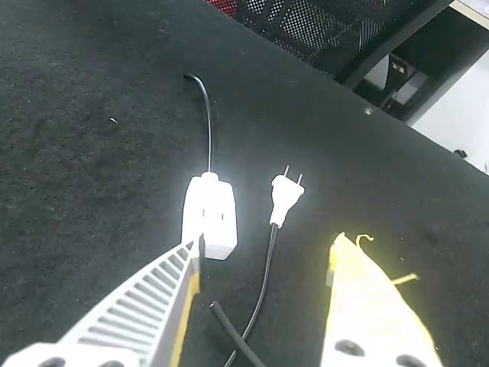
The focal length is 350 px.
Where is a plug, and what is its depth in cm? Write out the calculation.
Location: (287, 191)
Edge pixels: (272, 189), (294, 204)
Size in pixels = √((294 - 272)² + (204 - 189)²) = 27 px
Real size ≈ 2.0 cm
Distance from the camera = focal length × real size / size in pixels = 350 × 2.0 / 27 = 25.9 cm
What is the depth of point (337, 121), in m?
0.361
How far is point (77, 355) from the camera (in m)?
0.069
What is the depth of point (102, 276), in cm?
18.4
